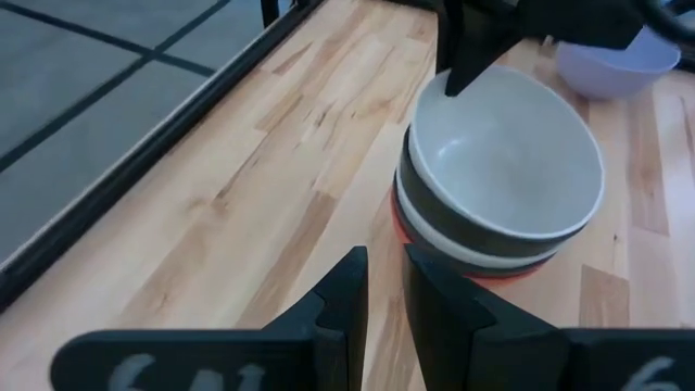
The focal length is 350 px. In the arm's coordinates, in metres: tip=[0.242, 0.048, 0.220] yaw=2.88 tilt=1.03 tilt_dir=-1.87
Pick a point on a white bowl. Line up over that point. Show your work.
White bowl: at (505, 152)
Spot straight below the gripper: below the image
Offset right in the image ≈ 0.131 m
Offset up in the image ≈ 0.172 m
Image right, in the arm's axes = (cos(yaw), sin(yaw)) = (cos(2.88), sin(2.88)) = (-0.966, 0.259)
Image up, in the arm's axes = (-sin(yaw), cos(yaw)) = (-0.259, -0.966)
Move = offset right · image right + offset up · image up = 0.131 · (-0.966, 0.259) + 0.172 · (-0.259, -0.966) = (-0.171, -0.132) m
New position = tip + move = (0.242, 0.048) + (-0.171, -0.132) = (0.071, -0.084) m
Distance to move = √((-0.171)² + (-0.132)²) = 0.216 m
Lined up to begin with (within 0.02 m)? 0.216 ≥ 0.02, so no
